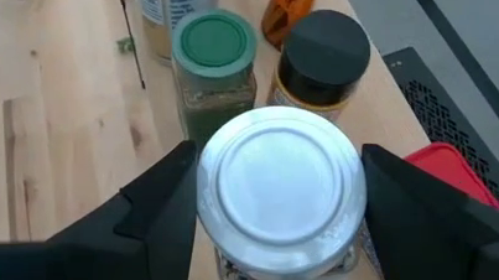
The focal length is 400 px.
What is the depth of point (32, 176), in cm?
41.3
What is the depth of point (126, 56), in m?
0.495
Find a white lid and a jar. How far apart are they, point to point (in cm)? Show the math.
White lid: pixel (281, 177), depth ~ 10.1 cm
Jar: pixel (212, 35), depth ~ 20.6 cm
Difference in the image plane ~ 5.7 cm
Depth difference = 20.6 - 10.1 = 10.5 cm
Straight-line distance = sqrt(difference in the image plane**2 + depth difference**2) = sqrt(5.7**2 + 10.5**2) = 11.9 cm
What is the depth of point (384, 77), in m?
0.331
